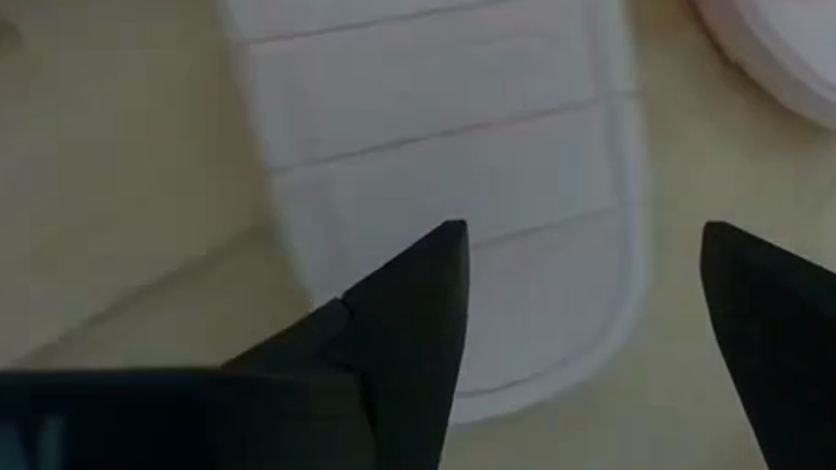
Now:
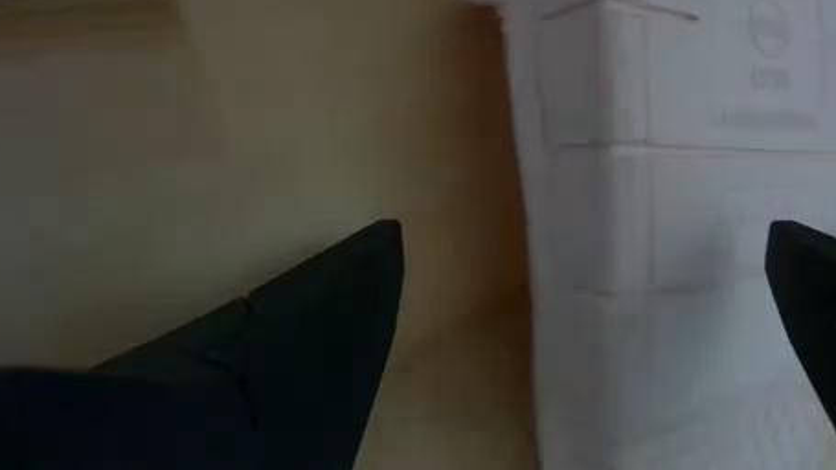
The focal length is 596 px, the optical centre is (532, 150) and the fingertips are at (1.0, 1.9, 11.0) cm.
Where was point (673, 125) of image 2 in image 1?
[303, 17]
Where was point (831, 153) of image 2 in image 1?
out of view
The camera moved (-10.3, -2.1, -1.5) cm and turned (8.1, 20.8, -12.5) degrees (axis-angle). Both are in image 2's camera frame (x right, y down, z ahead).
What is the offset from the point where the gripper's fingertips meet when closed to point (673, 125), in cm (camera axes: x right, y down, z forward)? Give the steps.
In image 1: (303, 17)
Lens distortion: small
Corrected for the turn = (303, 17) rotated by (-8.1, -20.8, 12.5) degrees = (50, 1)
Shift in x = 50 - 673 = -623 px
Pixels from centre = 50 - 532 = -482 px
Depth = (focal length · move right - pixels from centre · move ahead) / shift = (596 · (-10.3) - (-482) · (-1.5)) / (-623) = (-6138.8 - 723) / (-623) = -6861.8 / (-623) = 11.0 cm
Right of the camera = (x - centre x) · depth / focal length = (673 - 532) · 11.0 / 596 = 2.6 cm
Down from the camera = (y - centre y) · depth / focal length = (125 - 150) · 11.0 / 596 = -0.5 cm
From the fingertips = (right, down, depth) - fingertips = (2.6, -0.5, 11.0) - (1.0, 1.9, 11.0) = (1.6, -2.4, 0.0) cm
Would closing now pinch that exact spot? no
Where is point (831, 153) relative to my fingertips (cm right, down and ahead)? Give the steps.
In image 1: out of view, so can't triangulate
Depth by eye ≈ 14.0 cm
Right of the camera = (x - centre x) · depth / focal length = (831 - 532) · 14.0 / 596 = 7.0 cm
Down from the camera = (y - centre y) · depth / focal length = (153 - 150) · 14.0 / 596 = 0.1 cm
From the fingertips = (right, down, depth) - fingertips = (7.0, 0.1, 14.0) - (1.0, 1.9, 11.0) = (6.0, -1.8, 3.0) cm
Would closing now pinch that exact spot? no
